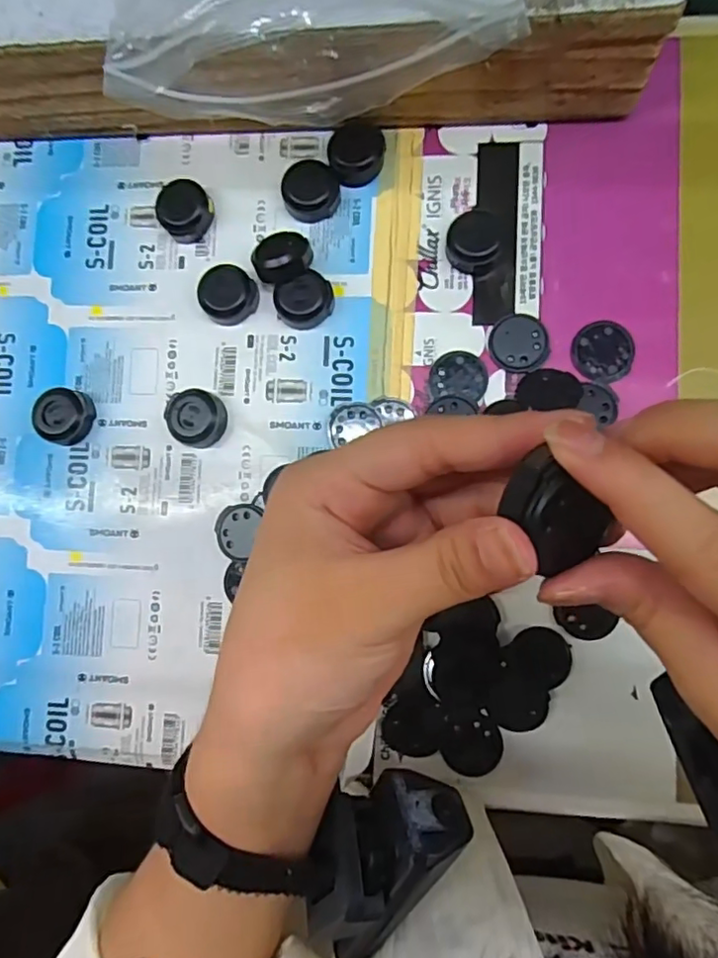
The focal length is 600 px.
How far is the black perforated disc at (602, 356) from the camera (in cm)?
29.7
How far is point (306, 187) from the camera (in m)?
0.31
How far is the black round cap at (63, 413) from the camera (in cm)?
32.2
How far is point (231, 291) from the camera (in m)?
0.31
